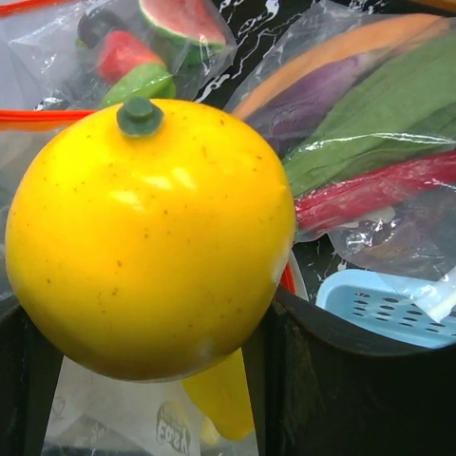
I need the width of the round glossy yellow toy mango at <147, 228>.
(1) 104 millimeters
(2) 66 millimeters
(2) 66 millimeters
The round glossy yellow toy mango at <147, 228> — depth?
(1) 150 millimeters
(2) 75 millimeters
(2) 75 millimeters
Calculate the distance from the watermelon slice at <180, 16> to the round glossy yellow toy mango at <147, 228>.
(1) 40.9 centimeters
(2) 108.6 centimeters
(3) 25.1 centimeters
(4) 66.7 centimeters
(1) 40.9 centimeters
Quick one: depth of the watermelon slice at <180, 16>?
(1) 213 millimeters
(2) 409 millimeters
(2) 409 millimeters
